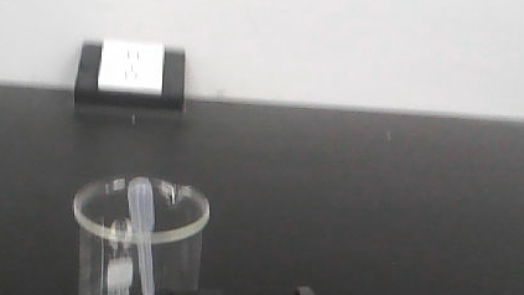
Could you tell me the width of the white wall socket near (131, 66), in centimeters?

8.6

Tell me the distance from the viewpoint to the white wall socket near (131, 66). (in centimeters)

84.9

